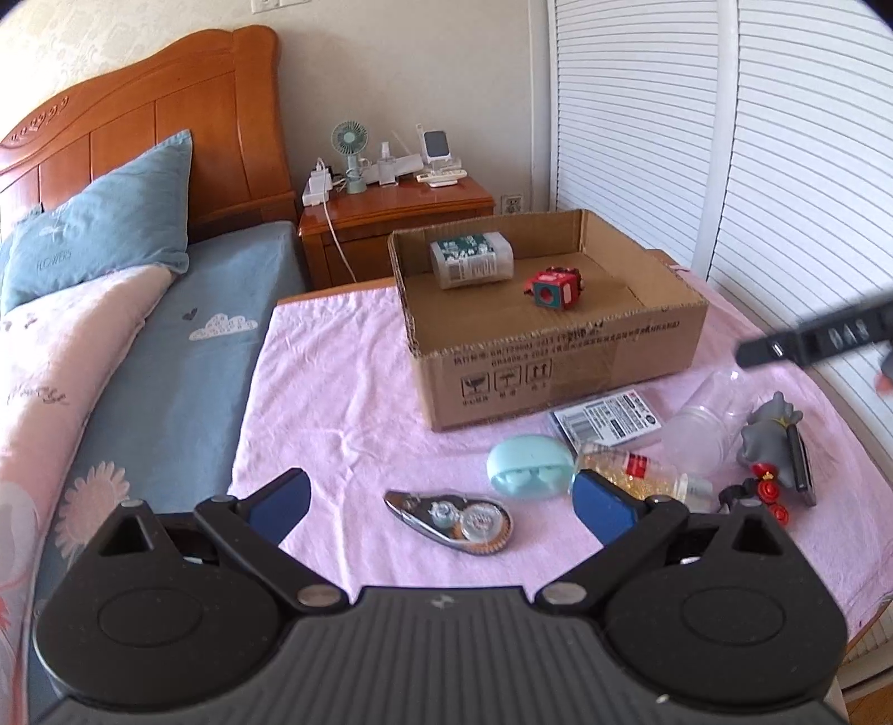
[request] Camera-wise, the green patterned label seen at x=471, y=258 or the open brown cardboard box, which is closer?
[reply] The open brown cardboard box.
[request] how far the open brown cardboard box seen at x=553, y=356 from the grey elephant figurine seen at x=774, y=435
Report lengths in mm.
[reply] The distance is about 183 mm.
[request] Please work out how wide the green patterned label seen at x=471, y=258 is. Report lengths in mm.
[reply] Somewhere near 59 mm.
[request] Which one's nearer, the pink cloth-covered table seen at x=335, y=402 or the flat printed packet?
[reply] The flat printed packet is closer.
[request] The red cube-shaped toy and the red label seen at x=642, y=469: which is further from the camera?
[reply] I think the red cube-shaped toy.
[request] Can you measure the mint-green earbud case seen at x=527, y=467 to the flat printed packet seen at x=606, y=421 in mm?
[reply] They're about 83 mm apart.
